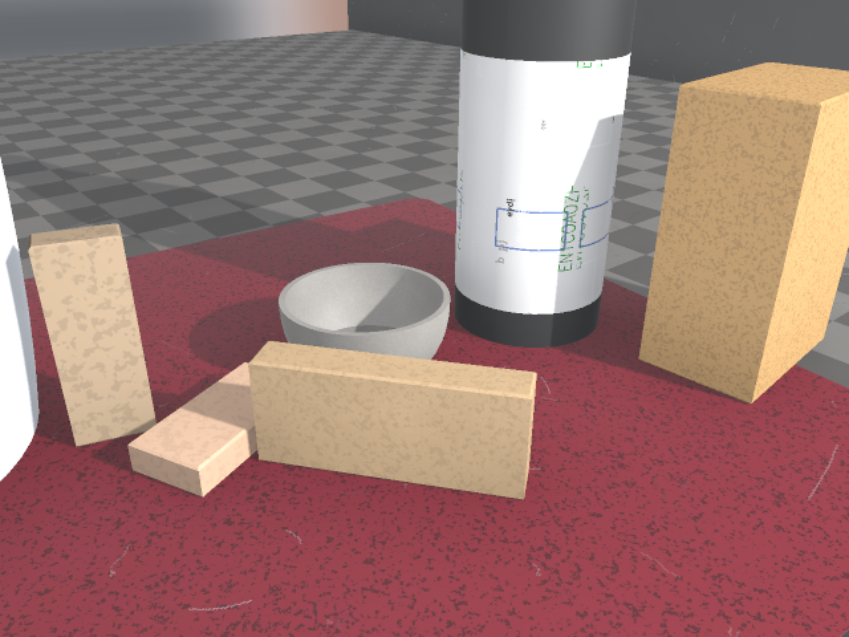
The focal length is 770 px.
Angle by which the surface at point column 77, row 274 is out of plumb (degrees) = 0
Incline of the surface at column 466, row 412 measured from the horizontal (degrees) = 90
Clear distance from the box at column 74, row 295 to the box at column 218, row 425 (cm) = 0.9
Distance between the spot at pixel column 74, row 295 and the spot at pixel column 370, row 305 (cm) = 12.1
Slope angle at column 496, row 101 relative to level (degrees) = 90
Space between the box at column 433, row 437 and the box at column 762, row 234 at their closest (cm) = 8.5
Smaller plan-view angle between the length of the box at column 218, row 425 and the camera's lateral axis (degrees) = 63
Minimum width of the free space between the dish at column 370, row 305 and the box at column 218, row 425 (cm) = 0.7
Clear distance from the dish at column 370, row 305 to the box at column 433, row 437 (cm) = 2.3
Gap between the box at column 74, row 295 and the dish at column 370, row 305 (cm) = 4.8
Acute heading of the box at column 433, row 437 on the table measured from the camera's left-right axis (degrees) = 13
